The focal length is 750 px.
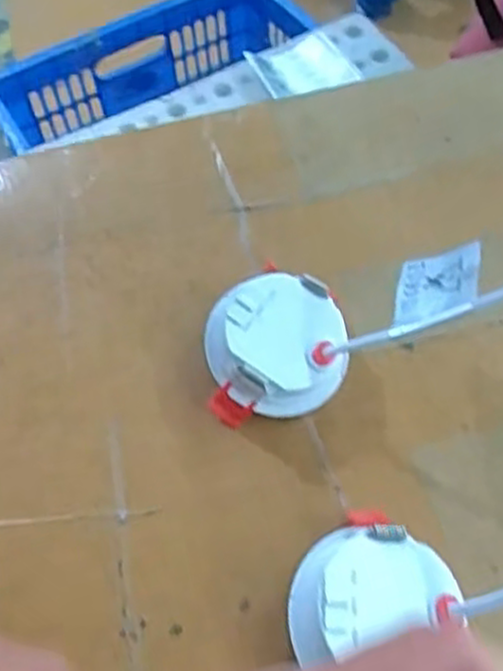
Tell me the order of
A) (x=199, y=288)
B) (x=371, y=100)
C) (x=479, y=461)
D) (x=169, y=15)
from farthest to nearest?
1. (x=169, y=15)
2. (x=371, y=100)
3. (x=199, y=288)
4. (x=479, y=461)

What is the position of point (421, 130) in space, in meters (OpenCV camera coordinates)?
(0.106, -0.129, 0.457)

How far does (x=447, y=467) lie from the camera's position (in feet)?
1.189

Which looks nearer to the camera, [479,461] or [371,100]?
[479,461]

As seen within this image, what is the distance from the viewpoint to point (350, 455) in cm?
36.7

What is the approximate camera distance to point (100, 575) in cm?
34.6

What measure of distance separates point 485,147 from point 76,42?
811 millimetres

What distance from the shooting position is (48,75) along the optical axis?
110.9cm

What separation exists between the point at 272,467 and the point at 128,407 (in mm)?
78

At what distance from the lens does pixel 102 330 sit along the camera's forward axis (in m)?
0.406

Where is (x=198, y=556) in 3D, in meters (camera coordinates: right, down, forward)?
(-0.023, 0.097, 0.347)

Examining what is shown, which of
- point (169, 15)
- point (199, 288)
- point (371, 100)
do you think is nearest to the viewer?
point (199, 288)

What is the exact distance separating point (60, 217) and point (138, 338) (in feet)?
0.314

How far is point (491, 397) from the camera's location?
0.377 metres

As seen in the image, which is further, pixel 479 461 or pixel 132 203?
pixel 132 203

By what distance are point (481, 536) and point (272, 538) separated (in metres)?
0.094

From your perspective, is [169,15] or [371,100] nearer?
[371,100]

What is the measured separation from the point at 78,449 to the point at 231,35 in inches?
40.36

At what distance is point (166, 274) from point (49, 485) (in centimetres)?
12.6

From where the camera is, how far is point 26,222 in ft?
1.449

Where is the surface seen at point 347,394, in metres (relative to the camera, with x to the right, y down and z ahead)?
(0.048, 0.029, 0.383)

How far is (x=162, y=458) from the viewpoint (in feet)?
1.208

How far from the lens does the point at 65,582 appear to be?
0.345 m
